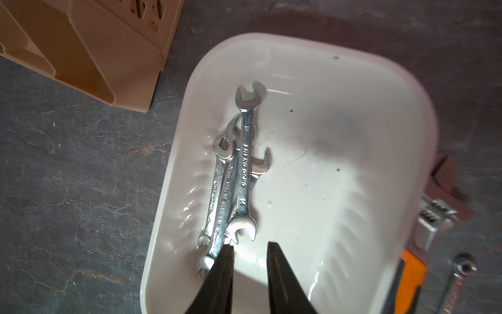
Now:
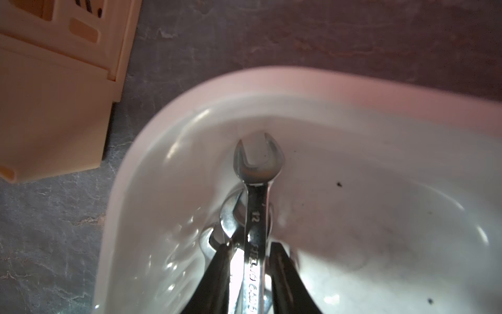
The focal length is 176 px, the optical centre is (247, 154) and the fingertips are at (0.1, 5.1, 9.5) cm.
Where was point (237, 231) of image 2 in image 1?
[235, 139]
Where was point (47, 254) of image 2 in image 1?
[99, 180]
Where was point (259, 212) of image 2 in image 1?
[249, 126]
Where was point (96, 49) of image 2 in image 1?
[156, 36]
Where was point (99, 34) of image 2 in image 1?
[159, 28]
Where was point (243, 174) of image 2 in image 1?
[241, 105]
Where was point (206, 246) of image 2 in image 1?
[217, 150]
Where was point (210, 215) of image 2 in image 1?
[220, 132]
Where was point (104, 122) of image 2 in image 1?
[154, 82]
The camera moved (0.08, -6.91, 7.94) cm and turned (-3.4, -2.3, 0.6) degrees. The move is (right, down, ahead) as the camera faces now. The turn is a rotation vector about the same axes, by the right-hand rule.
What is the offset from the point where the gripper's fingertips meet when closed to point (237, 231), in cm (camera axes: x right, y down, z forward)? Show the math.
Same point in image 1: (235, 139)
Lens distortion: small
Without the rotation = (235, 139) rotated by (3.4, 2.3, -0.6) degrees = (242, 129)
Parallax in y = 129 − 231 = -102 px
Pixels from centre = 129 − 154 = -25 px
Depth = (focal length × move down − pixels from centre × move ahead) / parallax = (176 × (-6.91) − (-25) × 7.94) / (-102) = (-1216.16 − (-198.5)) / (-102) = -1017.66 / (-102) = 10.0 cm
Right of the camera ≈ -0.6 cm
Down from the camera ≈ 4.1 cm
From the fingertips = (right, down, depth) − fingertips = (-0.6, 4.1, 10.0) − (0.1, 5.1, 9.5) = (-0.7, -1.0, 0.5) cm
Between the fingers? maybe
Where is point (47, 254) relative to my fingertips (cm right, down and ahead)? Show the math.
Same point in image 1: (99, 180)
Lens distortion: small
Without the rotation = (99, 180) rotated by (3.4, 2.3, -0.6) degrees = (112, 170)
Parallax in y = 170 − 254 = -84 px
Pixels from centre = 170 − 154 = 16 px
Depth = (focal length × move down − pixels from centre × move ahead) / parallax = (176 × (-6.91) − 16 × 7.94) / (-84) = (-1216.16 − 127.04) / (-84) = -1343.2 / (-84) = 16.0 cm
Right of the camera ≈ -18.3 cm
Down from the camera ≈ 8.5 cm
From the fingertips = (right, down, depth) − fingertips = (-18.3, 8.5, 16.0) − (0.1, 5.1, 9.5) = (-18.4, 3.4, 6.5) cm
Between the fingers? no
